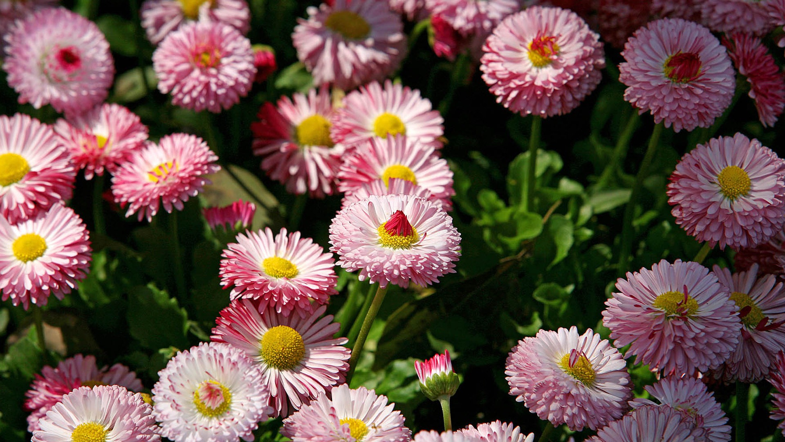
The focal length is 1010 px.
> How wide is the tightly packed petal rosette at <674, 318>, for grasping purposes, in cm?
Looks like 4.1cm.
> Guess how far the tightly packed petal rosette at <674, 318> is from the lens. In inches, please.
It's 11.8in away.
